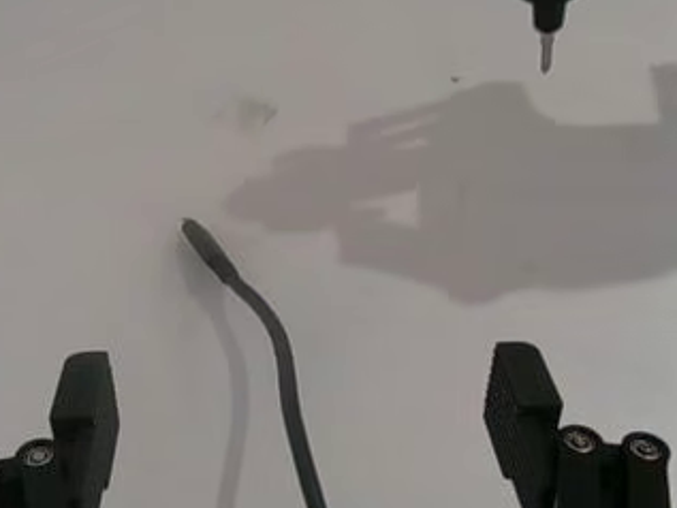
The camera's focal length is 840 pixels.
How far into the scene is the surface at 306,378, counting from the camera? Use cm.
Answer:
30.7
Checking: how far is the surface at 592,16 from my camera right now? Use cm.
Answer:
43.7
Distance from camera: which is greater, the surface at 191,77 or the surface at 505,319?
Answer:
surface at 191,77
Does the surface at 114,180 appear closer to the camera than the surface at 413,504 in this picture?
Answer:
no
